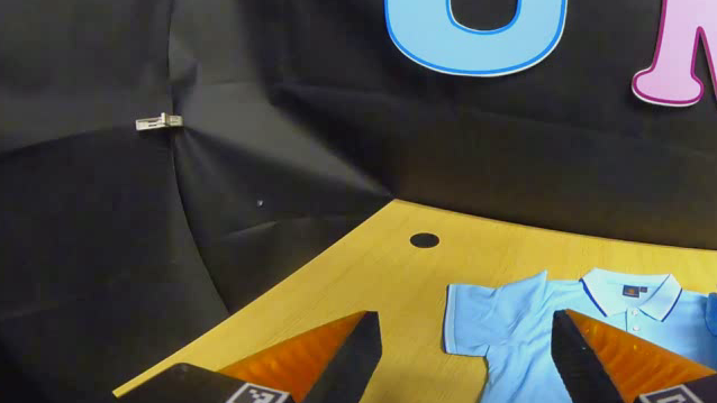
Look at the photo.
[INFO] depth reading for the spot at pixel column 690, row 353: 10.3 in
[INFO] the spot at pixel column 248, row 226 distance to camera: 29.5 in
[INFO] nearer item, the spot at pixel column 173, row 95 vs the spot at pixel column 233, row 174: The spot at pixel column 173, row 95
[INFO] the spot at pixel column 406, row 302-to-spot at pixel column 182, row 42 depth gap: 4.2 in
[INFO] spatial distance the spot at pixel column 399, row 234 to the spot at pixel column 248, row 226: 13.0 in
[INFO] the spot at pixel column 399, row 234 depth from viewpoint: 24.9 in
